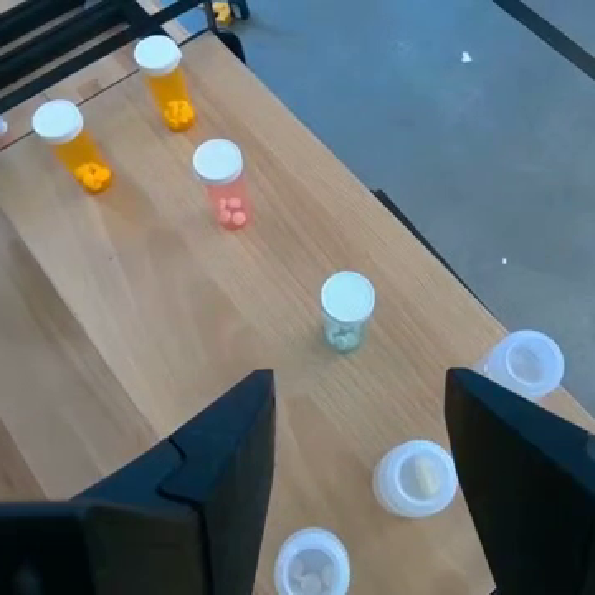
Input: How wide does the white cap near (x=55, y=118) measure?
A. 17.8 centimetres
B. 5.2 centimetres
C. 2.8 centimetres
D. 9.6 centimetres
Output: C.
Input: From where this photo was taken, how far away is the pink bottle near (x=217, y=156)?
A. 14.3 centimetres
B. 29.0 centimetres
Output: B.
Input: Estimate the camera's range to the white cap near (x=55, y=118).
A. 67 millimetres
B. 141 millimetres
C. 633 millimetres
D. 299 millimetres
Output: D.
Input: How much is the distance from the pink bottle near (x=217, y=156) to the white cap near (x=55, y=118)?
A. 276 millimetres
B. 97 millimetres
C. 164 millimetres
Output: B.
